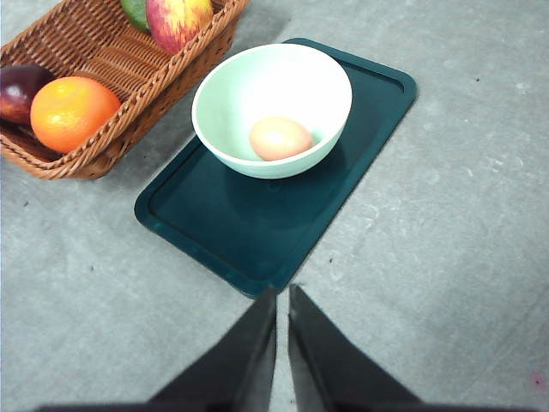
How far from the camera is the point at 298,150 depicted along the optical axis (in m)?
0.32

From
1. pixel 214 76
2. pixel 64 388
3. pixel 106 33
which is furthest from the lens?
pixel 106 33

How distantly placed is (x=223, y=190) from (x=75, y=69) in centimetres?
25.0

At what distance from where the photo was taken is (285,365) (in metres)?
0.28

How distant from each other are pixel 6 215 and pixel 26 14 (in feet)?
1.09

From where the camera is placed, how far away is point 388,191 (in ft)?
1.11

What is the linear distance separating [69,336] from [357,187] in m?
0.27

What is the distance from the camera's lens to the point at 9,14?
547 mm

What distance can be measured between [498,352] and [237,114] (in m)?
0.28

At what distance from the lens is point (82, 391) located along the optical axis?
0.29 m

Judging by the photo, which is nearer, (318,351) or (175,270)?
(318,351)

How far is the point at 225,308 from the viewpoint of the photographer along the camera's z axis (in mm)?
306

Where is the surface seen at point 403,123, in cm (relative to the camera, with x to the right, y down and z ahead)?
(11.6, -7.8, 37.2)

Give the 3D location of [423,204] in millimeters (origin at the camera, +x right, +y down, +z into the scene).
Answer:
(119, 0, 328)

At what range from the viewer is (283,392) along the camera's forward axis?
272 mm

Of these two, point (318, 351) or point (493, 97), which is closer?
point (318, 351)

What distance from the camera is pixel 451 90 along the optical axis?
0.38 meters

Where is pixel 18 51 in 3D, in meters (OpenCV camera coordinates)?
(-0.272, -0.159, 0.401)

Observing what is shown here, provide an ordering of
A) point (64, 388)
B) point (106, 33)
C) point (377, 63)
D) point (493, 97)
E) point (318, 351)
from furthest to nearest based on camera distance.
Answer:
point (106, 33) > point (377, 63) > point (493, 97) > point (64, 388) > point (318, 351)

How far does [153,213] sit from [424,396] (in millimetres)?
261

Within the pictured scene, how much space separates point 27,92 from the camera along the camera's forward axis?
36.6 cm

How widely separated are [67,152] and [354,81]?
0.28 metres

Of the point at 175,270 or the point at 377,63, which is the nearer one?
the point at 175,270
